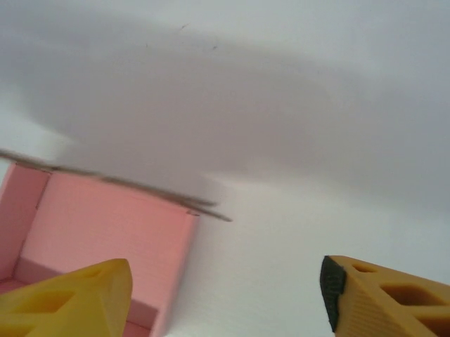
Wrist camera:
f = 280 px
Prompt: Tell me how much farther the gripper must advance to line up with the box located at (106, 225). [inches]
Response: 4.8 inches

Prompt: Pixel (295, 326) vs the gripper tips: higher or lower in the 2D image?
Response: Lower

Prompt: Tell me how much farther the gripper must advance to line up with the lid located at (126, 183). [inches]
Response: 5.6 inches

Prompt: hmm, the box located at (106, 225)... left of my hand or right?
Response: Left

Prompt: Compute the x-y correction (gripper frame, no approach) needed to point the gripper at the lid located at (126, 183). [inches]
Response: 3.5 inches to the left, 1.8 inches down

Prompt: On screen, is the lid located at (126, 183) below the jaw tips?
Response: No

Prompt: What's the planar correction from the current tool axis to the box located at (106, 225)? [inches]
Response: 4.1 inches to the left, 2.9 inches down

